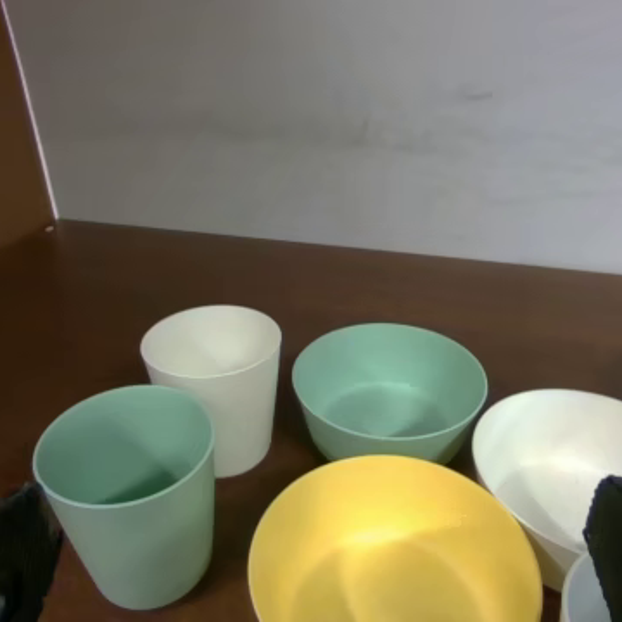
After turning this image 90 degrees to the right, is the white bowl at (558, 437) in the bottom or top half? Format: JSON

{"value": "bottom"}

If the goal is to get the white bowl at (558, 437) farther from the photo's vertical midline, should I tap its right or left side? Format: JSON

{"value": "left"}

